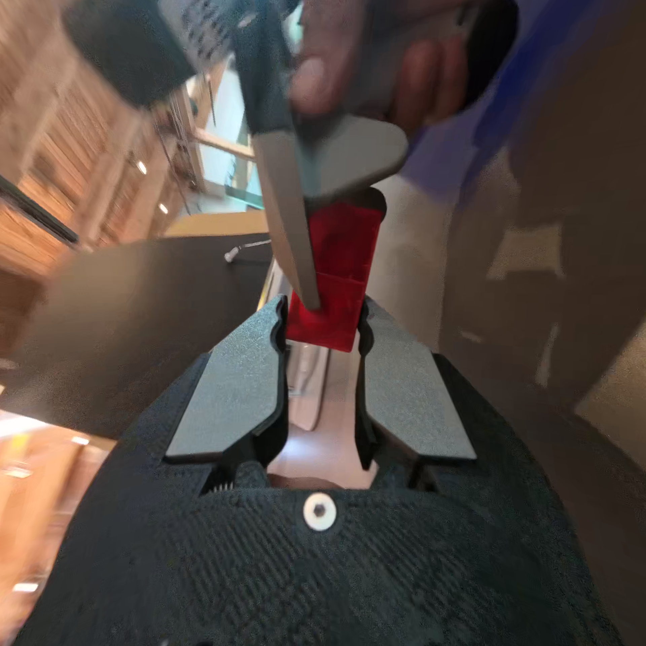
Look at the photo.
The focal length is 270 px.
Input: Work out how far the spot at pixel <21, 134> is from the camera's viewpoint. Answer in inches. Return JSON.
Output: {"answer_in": 96.8}
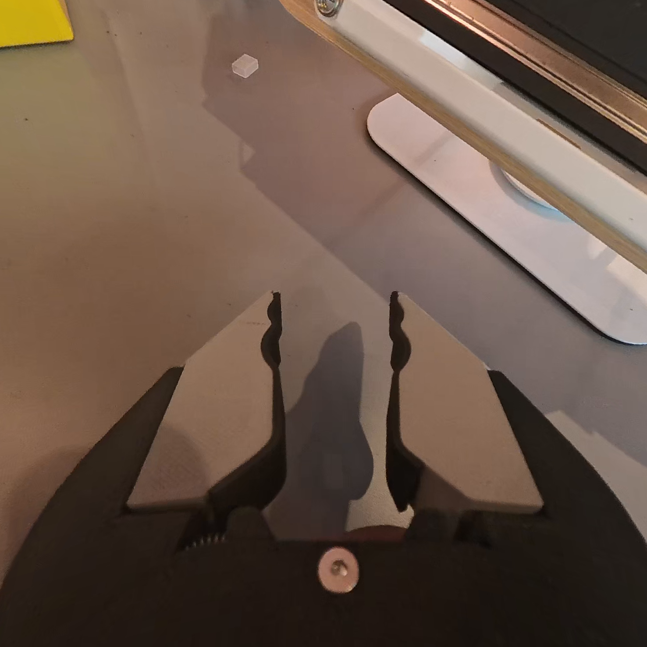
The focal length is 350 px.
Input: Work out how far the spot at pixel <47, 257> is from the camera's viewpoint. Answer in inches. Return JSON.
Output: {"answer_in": 7.2}
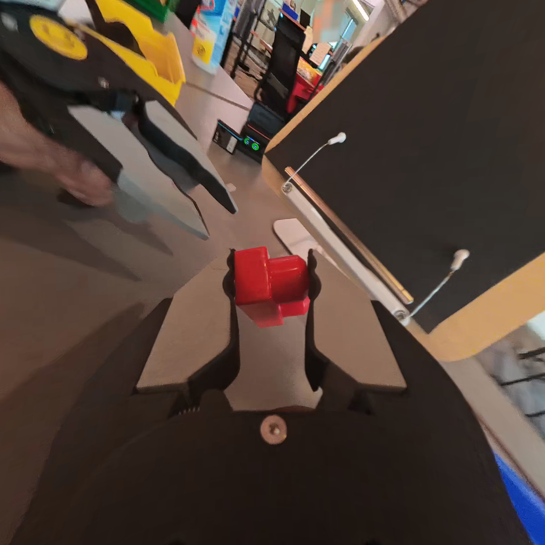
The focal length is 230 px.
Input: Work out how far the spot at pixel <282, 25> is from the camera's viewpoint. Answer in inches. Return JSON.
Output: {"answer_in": 77.6}
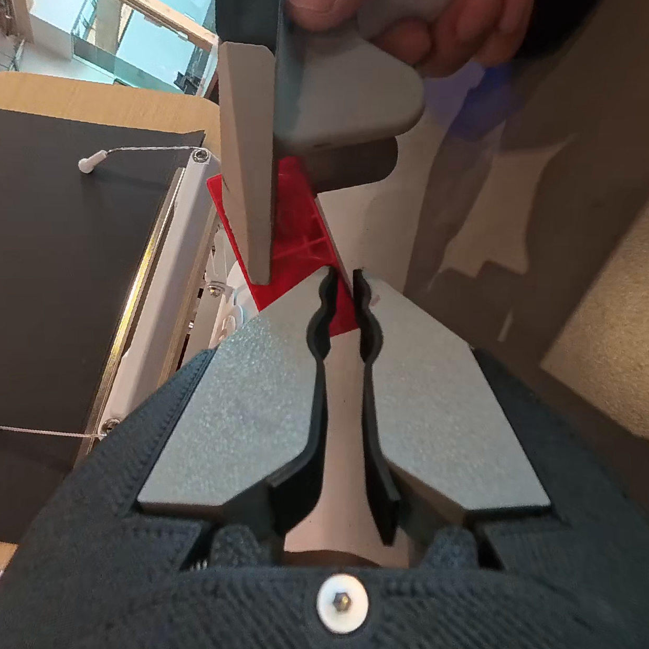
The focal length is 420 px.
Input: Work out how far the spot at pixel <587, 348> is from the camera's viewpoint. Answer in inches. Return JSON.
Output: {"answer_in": 4.5}
